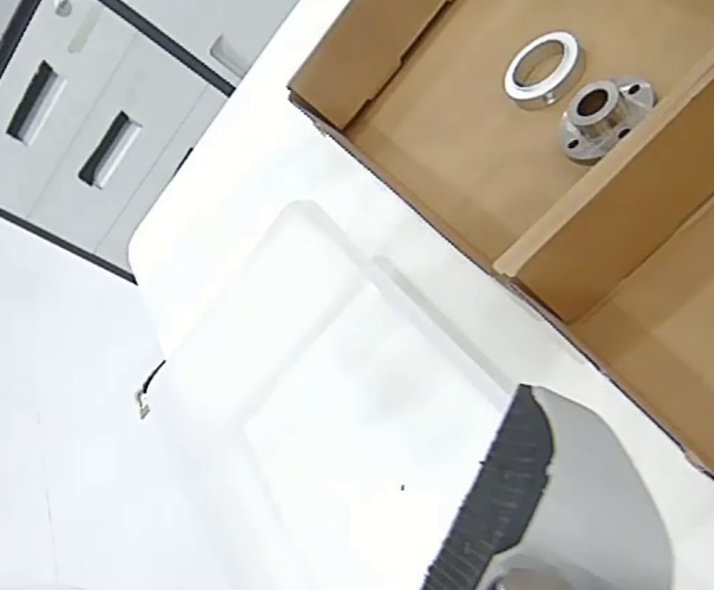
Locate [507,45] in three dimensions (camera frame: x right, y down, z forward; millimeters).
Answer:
(103, -182, 562)

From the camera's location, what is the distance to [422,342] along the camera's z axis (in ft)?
1.602

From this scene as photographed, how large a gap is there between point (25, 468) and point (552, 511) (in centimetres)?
285.5

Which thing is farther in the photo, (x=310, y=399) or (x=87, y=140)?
(x=87, y=140)

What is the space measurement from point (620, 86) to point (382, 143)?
195mm

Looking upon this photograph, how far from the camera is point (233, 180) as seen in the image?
75.5cm

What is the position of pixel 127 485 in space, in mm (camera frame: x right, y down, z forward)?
(-723, 588, 1928)

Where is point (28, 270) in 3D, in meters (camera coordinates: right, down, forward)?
(-1.729, -0.153, 3.251)

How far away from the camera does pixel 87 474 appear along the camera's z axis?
6.951 feet

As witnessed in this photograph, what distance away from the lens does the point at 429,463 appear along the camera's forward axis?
0.440 m

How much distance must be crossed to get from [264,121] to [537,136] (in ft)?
1.151

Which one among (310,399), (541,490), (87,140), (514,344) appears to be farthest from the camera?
(87,140)

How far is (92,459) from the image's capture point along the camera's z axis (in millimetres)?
2134

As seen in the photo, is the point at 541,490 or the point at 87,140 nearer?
the point at 541,490

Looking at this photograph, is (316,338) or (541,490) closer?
(541,490)

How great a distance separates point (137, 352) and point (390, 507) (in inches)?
76.04

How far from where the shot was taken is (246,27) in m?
1.066

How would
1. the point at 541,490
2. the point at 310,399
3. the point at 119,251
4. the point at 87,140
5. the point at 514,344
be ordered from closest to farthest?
the point at 541,490 < the point at 514,344 < the point at 310,399 < the point at 87,140 < the point at 119,251

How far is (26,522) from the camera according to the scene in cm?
228.6

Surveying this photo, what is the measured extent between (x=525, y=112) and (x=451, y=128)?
0.060 meters

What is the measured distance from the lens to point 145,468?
1.902 meters

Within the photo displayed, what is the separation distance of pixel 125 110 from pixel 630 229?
80.9 centimetres

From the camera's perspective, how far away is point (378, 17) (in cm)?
61.0
